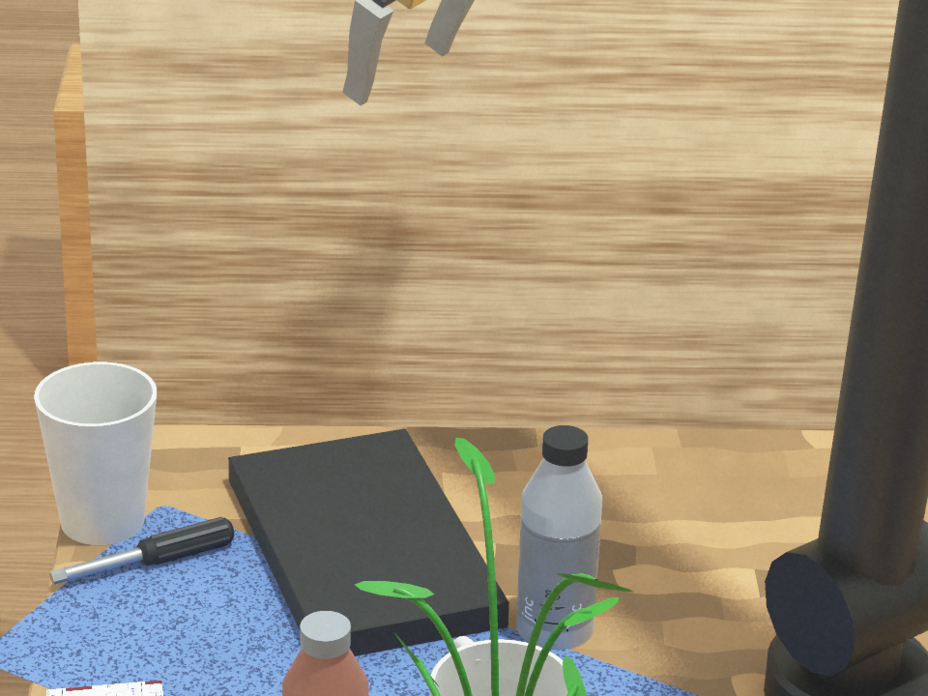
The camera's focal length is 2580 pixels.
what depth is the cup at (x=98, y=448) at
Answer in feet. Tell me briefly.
Maybe 5.9 ft.
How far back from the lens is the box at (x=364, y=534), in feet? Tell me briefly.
I'd say 6.0 ft.
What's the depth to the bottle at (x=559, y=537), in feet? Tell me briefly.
Approximately 5.6 ft.
